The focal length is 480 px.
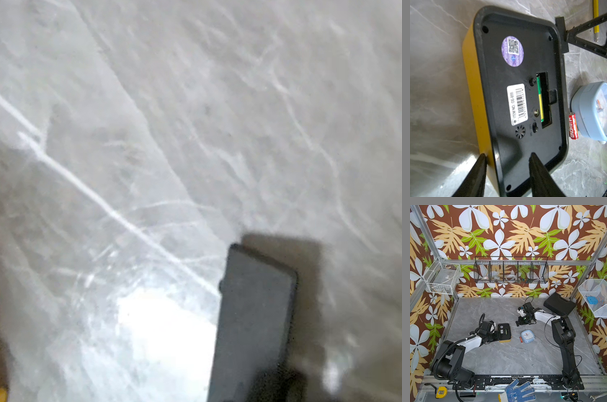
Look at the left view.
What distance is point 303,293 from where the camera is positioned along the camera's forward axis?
0.099 m

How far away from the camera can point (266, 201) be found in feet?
0.328

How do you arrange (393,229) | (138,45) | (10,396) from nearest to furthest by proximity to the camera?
(393,229) → (138,45) → (10,396)

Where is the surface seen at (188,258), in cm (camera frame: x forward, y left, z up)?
(11.2, 0.2, -1.1)

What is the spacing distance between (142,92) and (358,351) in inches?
2.72

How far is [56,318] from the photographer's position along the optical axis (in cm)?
13.5

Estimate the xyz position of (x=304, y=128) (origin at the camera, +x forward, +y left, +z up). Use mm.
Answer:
(93, -21, 14)

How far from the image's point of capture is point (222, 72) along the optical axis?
101 millimetres

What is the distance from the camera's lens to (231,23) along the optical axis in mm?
98

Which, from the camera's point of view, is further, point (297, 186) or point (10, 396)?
point (10, 396)

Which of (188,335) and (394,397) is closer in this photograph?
(394,397)

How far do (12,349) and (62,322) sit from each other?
0.069 ft

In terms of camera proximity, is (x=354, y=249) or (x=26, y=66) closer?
(x=354, y=249)

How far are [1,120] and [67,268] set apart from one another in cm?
4.1

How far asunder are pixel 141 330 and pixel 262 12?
74 millimetres

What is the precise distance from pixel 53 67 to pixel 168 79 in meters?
0.034

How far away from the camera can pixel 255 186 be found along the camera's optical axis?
3.97 inches

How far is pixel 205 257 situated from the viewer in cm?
10.9

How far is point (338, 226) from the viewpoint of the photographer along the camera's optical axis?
9.3cm

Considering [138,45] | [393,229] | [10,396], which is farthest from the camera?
[10,396]

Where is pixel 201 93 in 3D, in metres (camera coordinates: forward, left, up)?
(0.104, -0.001, 0.022)

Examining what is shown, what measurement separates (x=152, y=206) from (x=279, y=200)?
0.031m

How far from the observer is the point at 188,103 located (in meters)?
0.106
